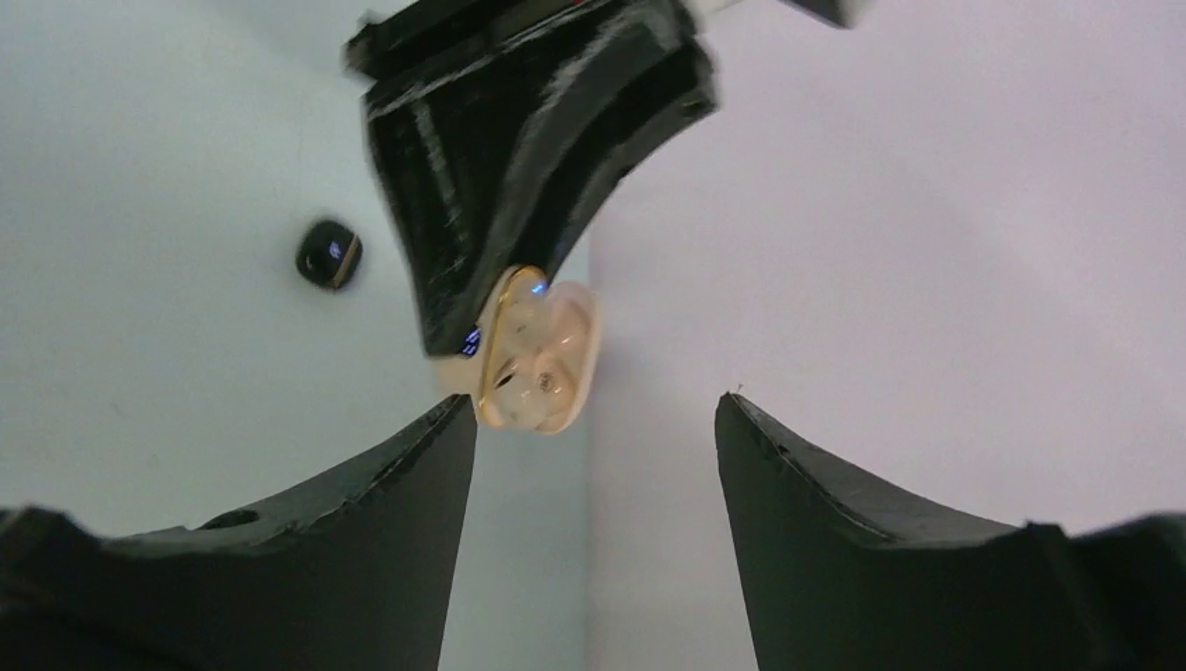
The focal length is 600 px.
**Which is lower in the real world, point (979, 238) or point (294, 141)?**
Of point (979, 238) and point (294, 141), point (294, 141) is lower.

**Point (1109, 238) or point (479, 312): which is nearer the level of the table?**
The one that's lower is point (479, 312).

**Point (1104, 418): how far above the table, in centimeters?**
Point (1104, 418) is 50.0 cm above the table.

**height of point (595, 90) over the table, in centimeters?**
Point (595, 90) is 33.3 cm above the table.

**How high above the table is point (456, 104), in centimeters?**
Point (456, 104) is 29.0 cm above the table.

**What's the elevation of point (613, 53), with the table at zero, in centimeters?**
Relative to the table, the height of point (613, 53) is 34.2 cm.

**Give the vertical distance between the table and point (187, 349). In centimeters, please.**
Measured up from the table, point (187, 349) is at 0.0 cm.

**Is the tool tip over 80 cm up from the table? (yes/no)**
no

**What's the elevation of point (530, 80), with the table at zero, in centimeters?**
Measured up from the table, point (530, 80) is at 31.6 cm.

